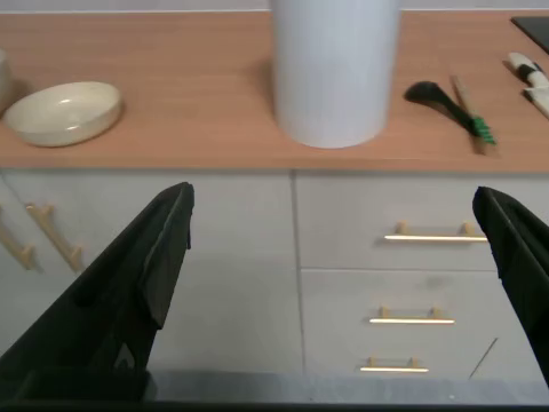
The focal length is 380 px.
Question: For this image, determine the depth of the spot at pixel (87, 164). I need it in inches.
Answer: Roughly 18.6 in

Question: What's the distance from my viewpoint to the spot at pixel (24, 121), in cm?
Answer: Roughly 49.9 cm

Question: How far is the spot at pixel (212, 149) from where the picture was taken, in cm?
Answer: Roughly 46.7 cm

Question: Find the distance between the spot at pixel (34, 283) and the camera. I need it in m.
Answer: Roughly 0.709 m

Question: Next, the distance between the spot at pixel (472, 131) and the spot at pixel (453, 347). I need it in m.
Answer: Roughly 0.527 m

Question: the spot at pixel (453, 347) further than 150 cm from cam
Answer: Nope

